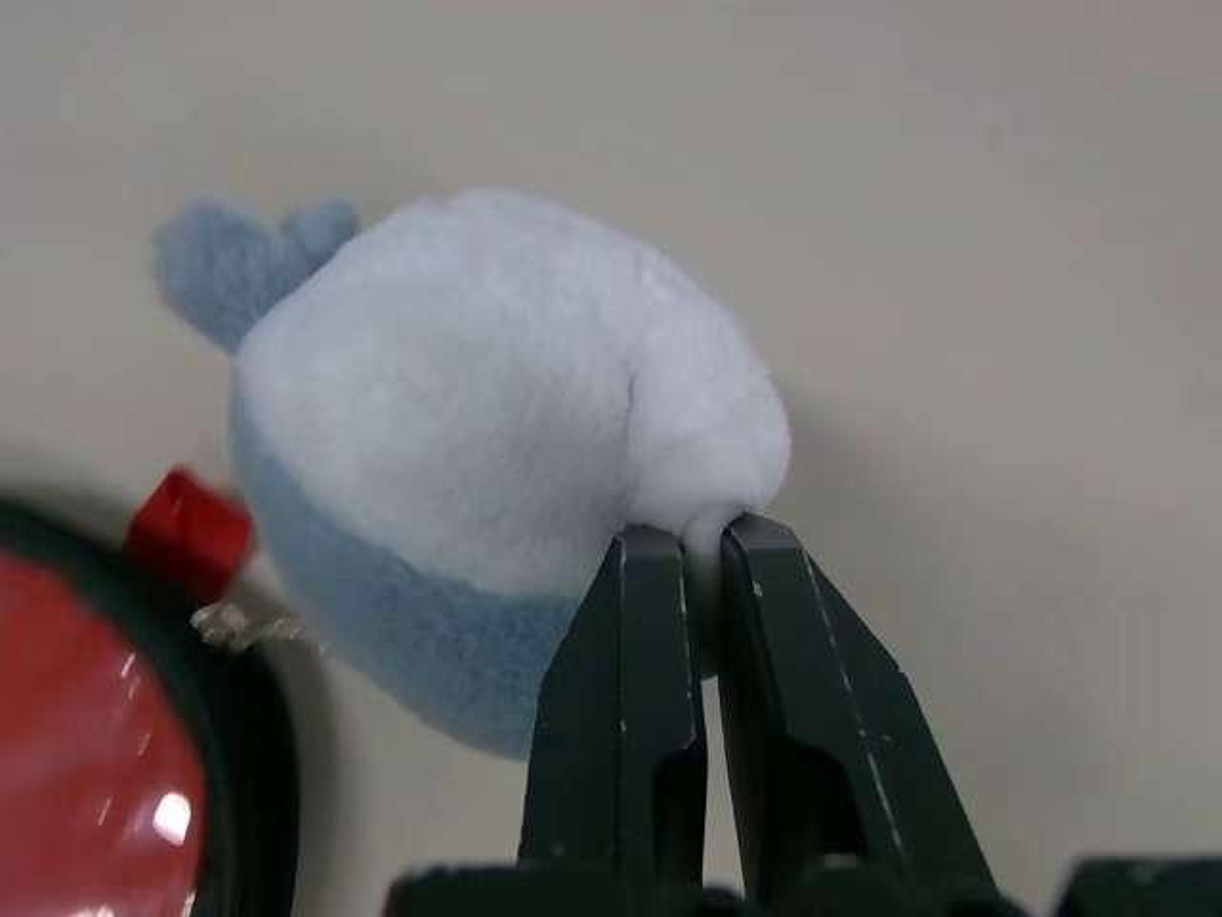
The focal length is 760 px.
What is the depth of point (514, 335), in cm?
10.6
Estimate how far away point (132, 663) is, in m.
0.15
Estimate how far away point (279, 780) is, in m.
0.16
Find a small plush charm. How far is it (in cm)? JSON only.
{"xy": [482, 383], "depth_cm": 10.4}
